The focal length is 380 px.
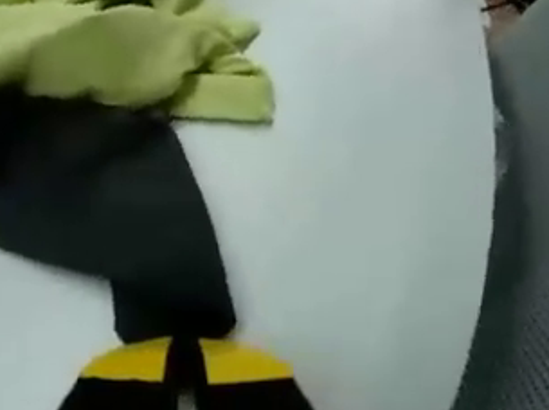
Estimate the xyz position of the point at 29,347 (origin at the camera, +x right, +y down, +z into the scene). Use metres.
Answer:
(-0.089, 0.057, 0.114)

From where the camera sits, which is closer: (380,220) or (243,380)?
(243,380)

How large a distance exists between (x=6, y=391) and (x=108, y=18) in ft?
0.555

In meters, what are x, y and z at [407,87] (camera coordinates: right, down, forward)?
(0.087, -0.070, 0.220)

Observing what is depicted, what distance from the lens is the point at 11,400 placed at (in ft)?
0.333

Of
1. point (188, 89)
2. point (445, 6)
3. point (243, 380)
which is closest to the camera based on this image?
point (243, 380)

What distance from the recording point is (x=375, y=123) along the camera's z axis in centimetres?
19.8

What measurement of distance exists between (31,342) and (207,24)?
0.188 meters

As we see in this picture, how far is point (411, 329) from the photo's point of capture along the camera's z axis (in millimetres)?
141

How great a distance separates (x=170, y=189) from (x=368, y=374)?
10.8 cm

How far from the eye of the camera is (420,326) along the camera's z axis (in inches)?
5.58

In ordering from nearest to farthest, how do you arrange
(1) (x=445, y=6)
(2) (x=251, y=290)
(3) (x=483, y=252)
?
(2) (x=251, y=290) → (3) (x=483, y=252) → (1) (x=445, y=6)

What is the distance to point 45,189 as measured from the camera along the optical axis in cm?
14.5

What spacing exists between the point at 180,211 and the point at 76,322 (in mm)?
60

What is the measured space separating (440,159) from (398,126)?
29mm

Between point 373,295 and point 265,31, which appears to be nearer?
point 373,295

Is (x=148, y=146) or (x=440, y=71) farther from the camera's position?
(x=440, y=71)

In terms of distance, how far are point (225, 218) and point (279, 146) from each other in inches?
1.86

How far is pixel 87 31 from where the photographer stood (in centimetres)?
14.5

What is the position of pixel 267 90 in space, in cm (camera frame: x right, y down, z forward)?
(-0.2, -6.0, 19.6)

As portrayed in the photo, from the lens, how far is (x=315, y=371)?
5.06 inches

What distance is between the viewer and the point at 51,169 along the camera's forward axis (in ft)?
0.488

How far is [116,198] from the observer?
0.146 metres
